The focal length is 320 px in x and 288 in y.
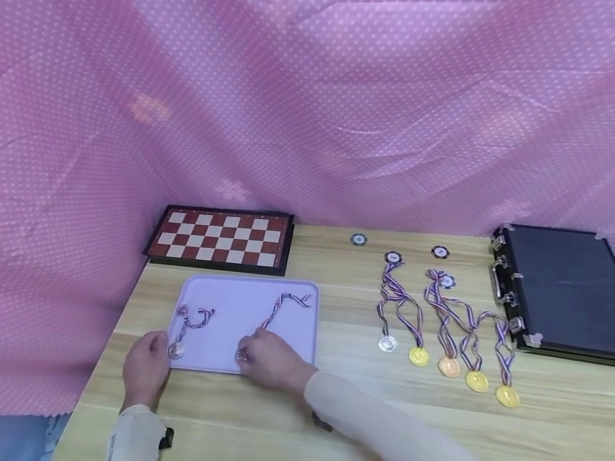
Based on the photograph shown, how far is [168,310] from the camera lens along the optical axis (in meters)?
0.684

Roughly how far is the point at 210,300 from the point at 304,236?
281 millimetres

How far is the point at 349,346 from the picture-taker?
0.633 m

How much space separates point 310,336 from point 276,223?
0.298 meters

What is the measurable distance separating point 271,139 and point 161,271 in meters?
0.435

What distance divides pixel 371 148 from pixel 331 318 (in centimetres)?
37.7

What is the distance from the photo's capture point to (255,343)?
22.01 inches

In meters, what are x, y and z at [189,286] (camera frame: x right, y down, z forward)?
(-0.265, 0.139, 0.709)

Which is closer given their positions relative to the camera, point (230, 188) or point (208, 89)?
point (208, 89)

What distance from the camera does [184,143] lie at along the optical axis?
0.633 m

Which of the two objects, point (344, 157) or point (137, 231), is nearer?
point (344, 157)

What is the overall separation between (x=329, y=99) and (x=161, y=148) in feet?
1.224

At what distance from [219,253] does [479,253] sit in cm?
60.8

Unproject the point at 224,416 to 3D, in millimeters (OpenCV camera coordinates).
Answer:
(-146, 363, 561)

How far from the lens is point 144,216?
2.536ft

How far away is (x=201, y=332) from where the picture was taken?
2.155ft

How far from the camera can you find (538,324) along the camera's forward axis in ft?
1.973

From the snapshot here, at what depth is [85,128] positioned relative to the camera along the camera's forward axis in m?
0.553

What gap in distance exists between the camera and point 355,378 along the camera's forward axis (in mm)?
595

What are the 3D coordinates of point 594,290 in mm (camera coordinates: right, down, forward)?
(575, 133, 674)
